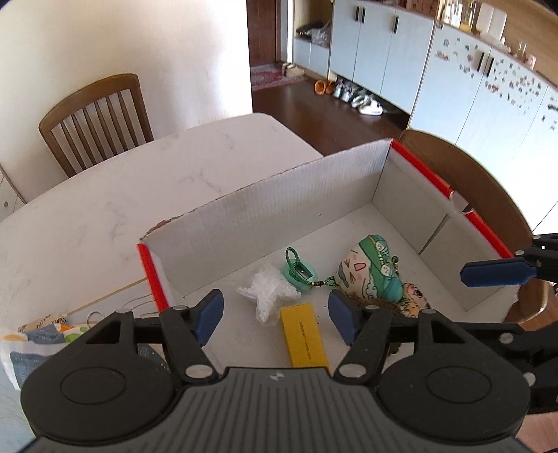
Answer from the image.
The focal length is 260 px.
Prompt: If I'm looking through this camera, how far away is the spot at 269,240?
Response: approximately 27.9 cm

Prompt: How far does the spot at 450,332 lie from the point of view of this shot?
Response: approximately 7.2 cm

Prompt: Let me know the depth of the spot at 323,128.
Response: approximately 181.6 cm

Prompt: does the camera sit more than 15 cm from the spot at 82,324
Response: yes

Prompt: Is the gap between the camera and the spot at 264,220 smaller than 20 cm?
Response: no

